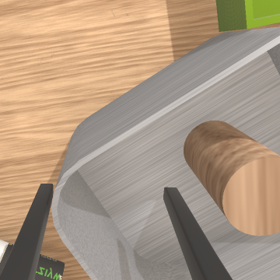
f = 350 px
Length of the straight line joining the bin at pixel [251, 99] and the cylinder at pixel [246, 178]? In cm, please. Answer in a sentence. They're about 8cm apart.
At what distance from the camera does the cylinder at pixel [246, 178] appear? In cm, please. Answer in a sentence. The camera is 16cm from the cylinder at pixel [246, 178].
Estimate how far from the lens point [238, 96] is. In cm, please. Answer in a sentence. That's 22cm.
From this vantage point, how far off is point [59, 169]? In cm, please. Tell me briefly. Approximately 23cm.
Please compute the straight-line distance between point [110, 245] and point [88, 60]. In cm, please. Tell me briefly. About 11cm apart.
